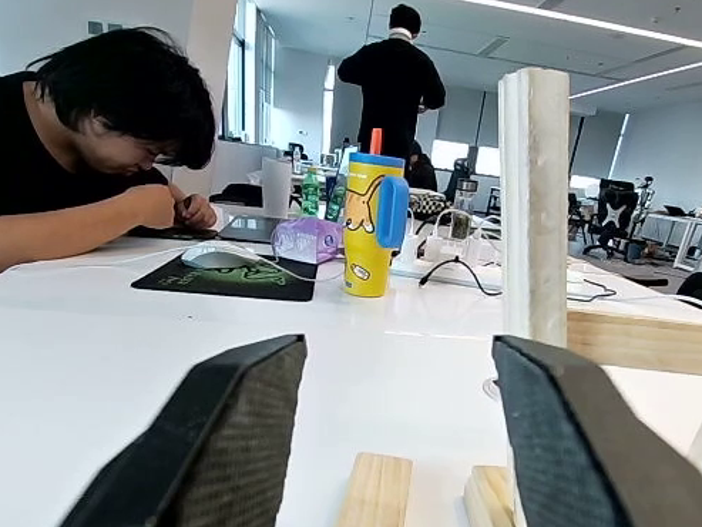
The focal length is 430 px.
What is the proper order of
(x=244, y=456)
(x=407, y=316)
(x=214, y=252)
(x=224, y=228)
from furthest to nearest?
(x=224, y=228), (x=214, y=252), (x=407, y=316), (x=244, y=456)

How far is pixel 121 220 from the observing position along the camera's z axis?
31.70 inches

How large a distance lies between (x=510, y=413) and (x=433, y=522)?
0.633 feet

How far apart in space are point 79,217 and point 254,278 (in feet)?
0.960

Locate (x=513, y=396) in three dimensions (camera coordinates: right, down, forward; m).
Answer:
(0.033, 0.027, 0.083)

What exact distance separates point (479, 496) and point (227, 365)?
0.701 feet

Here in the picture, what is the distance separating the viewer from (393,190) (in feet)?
2.024

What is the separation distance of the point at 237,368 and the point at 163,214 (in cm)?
91.1

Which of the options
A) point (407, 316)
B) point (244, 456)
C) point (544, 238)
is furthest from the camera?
point (407, 316)

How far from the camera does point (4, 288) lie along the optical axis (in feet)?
1.832

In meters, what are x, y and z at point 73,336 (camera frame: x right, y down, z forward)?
(-0.270, 0.074, 0.447)

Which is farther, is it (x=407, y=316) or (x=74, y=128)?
(x=74, y=128)

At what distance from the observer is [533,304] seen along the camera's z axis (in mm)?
172

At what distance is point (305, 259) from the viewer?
2.813 feet

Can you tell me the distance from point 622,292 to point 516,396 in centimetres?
94.8

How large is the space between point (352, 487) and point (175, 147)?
83.6 cm

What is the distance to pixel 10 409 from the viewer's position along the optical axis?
320mm

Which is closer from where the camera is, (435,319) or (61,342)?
(61,342)

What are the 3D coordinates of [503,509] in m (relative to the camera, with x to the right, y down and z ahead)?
(0.082, 0.132, 0.213)

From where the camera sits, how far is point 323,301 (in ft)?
2.094

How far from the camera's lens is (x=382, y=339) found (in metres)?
0.508

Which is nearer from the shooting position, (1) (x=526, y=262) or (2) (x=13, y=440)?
(1) (x=526, y=262)

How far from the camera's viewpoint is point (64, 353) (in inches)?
16.07
